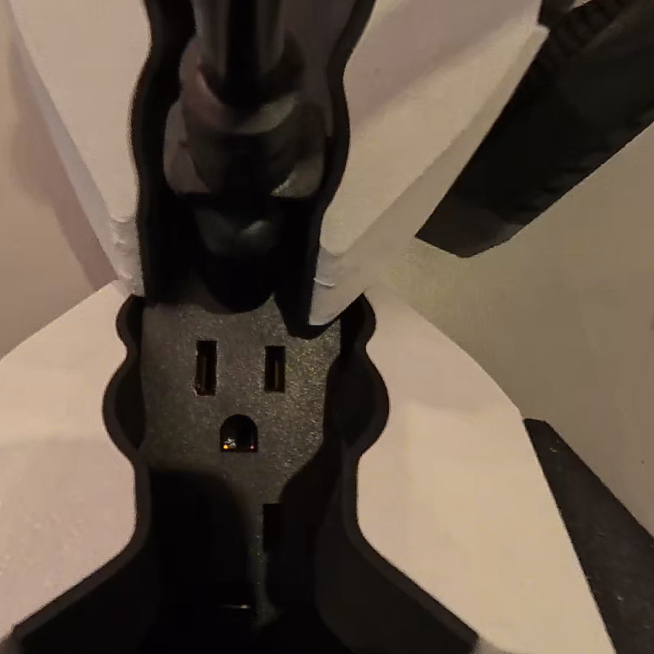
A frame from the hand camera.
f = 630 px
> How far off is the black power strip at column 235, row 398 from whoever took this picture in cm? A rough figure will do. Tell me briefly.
Around 12 centimeters.
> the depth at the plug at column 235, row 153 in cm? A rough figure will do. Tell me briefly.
Looks like 8 centimeters.
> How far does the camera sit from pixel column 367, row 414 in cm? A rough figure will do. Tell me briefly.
Approximately 10 centimeters.
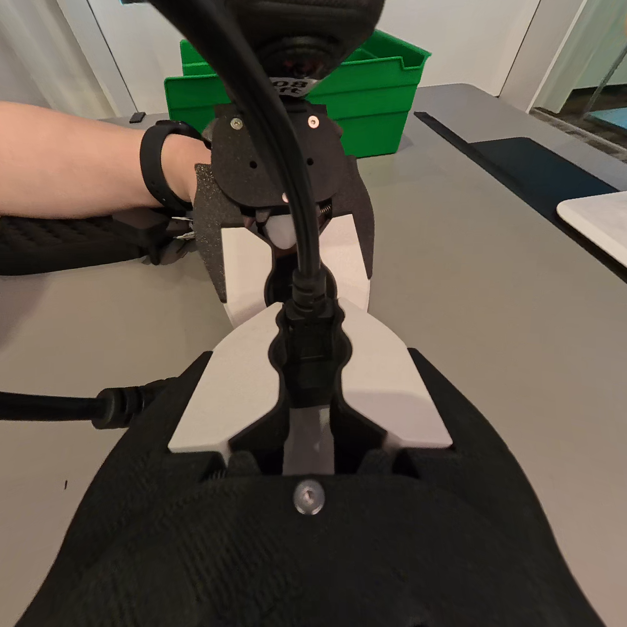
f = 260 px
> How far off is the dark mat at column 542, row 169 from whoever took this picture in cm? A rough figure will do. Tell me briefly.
Around 33 centimeters.
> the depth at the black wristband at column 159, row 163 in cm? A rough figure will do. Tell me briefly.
Looks like 21 centimeters.
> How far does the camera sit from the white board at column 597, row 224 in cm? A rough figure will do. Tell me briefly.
Approximately 26 centimeters.
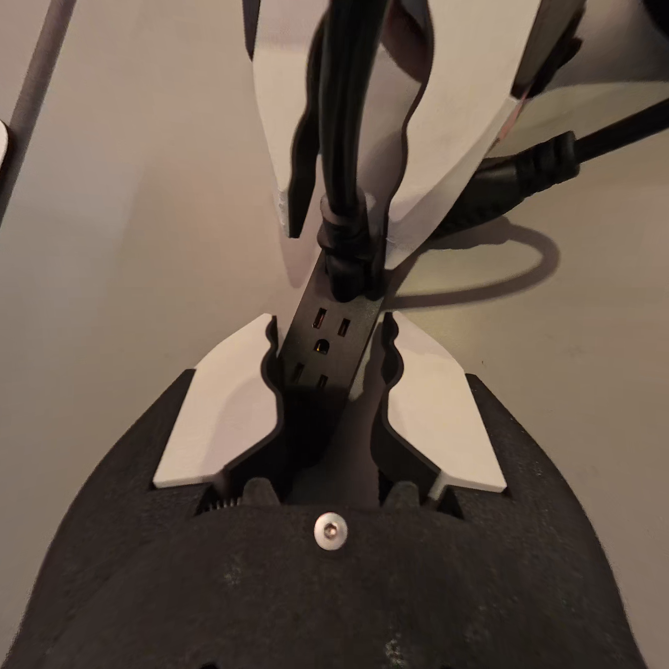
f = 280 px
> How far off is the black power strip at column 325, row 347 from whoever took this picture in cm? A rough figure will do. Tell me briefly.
Around 14 centimeters.
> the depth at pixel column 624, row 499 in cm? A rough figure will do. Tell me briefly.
Looks like 13 centimeters.
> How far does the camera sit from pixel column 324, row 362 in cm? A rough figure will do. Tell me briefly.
Approximately 14 centimeters.
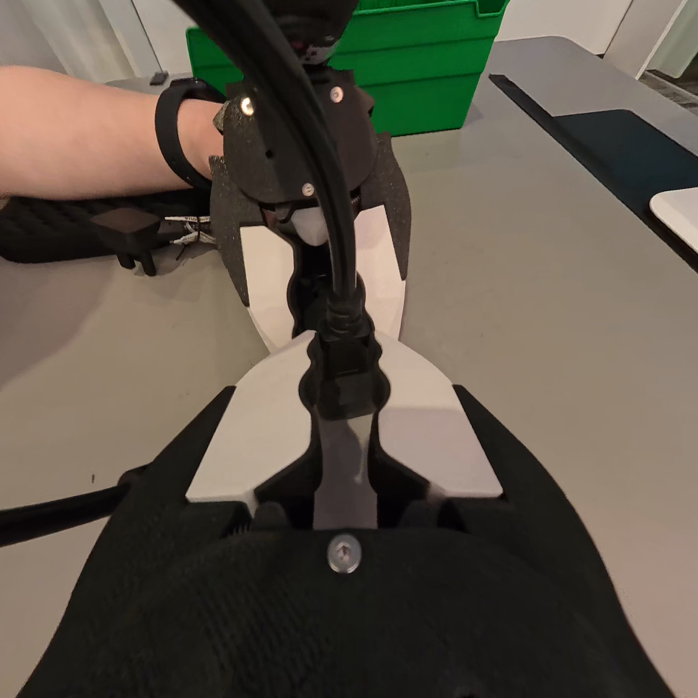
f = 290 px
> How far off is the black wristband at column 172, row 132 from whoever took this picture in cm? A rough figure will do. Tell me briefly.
Around 20 centimeters.
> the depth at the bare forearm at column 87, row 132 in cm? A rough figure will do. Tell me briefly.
Looks like 22 centimeters.
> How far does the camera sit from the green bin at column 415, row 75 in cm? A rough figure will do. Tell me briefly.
Approximately 29 centimeters.
